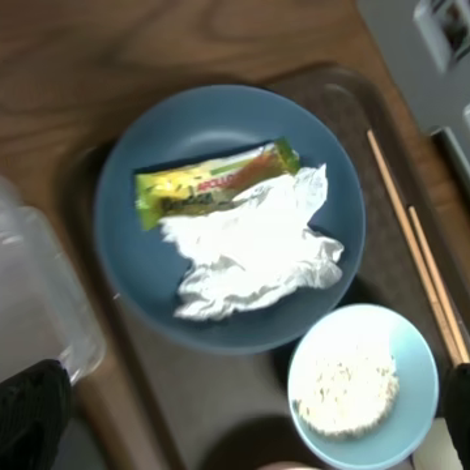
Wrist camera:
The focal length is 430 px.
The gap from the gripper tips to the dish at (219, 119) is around 28.6 centimetres.
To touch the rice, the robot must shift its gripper 7.5 centimetres to the right, 19.3 centimetres down and 18.4 centimetres forward.
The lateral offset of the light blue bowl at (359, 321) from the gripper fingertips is 8.3 centimetres to the right.
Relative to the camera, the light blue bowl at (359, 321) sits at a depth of 33.9 centimetres.
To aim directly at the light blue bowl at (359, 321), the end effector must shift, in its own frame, down.
